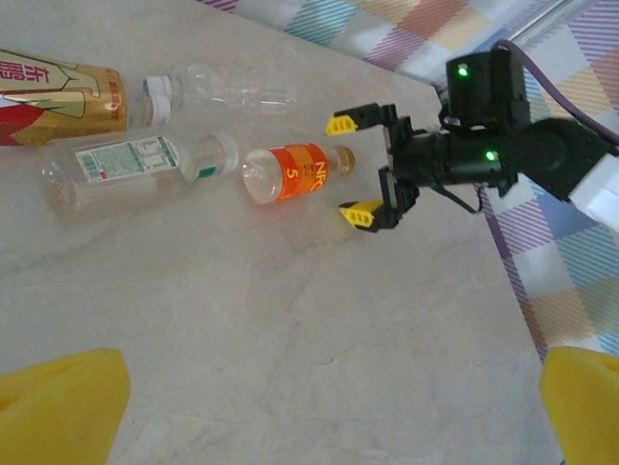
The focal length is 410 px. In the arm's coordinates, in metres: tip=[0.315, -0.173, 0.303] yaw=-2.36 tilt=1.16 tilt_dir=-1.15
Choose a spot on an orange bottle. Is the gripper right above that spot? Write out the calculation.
Orange bottle: pixel (301, 172)
Spot straight below the gripper: (74, 445)
Gap right in the image ≈ 0.129 m
Gap up in the image ≈ 0.255 m
Image right, in the arm's axes = (cos(yaw), sin(yaw)) = (cos(-2.36), sin(-2.36)) = (-0.710, -0.704)
Image up, in the arm's axes = (-sin(yaw), cos(yaw)) = (0.704, -0.710)
Move = gap right * image right + gap up * image up = 0.129 * (-0.710, -0.704) + 0.255 * (0.704, -0.710) = (0.088, -0.272) m
Goal = tip + move = (0.315, -0.173) + (0.088, -0.272) = (0.403, -0.445) m
Length of the move = sqrt(0.088^2 + (-0.272)^2) = 0.286 m
Lined up (within 0.02 m)? 0.286 >= 0.02, so no
